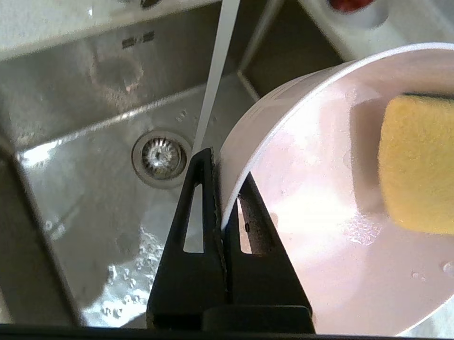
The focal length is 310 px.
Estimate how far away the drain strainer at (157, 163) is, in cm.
59.3
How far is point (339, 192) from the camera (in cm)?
17.0
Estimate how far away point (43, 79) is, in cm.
40.1
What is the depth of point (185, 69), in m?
0.544
